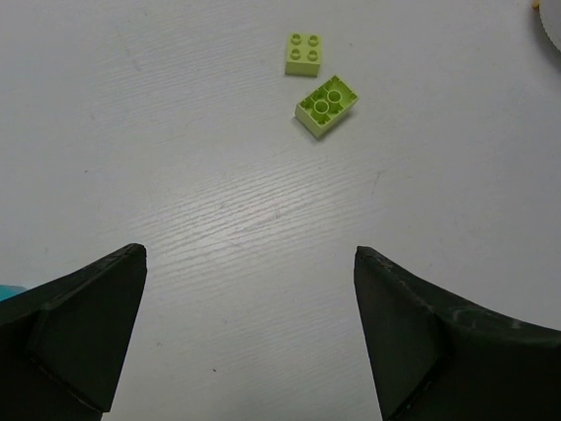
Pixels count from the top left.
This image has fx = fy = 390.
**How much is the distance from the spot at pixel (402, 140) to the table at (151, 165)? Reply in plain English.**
Going straight from the spot at pixel (402, 140) to the table at (151, 165) covers 9.0 inches.

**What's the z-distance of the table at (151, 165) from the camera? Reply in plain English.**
The z-distance from the camera to the table at (151, 165) is 13.3 inches.

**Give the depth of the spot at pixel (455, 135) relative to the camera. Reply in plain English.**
The distance from the camera to the spot at pixel (455, 135) comes out to 14.5 inches.

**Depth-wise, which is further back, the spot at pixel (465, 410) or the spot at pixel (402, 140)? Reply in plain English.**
Of the two, the spot at pixel (465, 410) and the spot at pixel (402, 140), the farther is the spot at pixel (402, 140).

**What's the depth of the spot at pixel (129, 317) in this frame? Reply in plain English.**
The picture puts the spot at pixel (129, 317) at a depth of 5.2 inches.

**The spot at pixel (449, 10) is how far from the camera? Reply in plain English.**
The camera is separated from the spot at pixel (449, 10) by 15.9 inches.

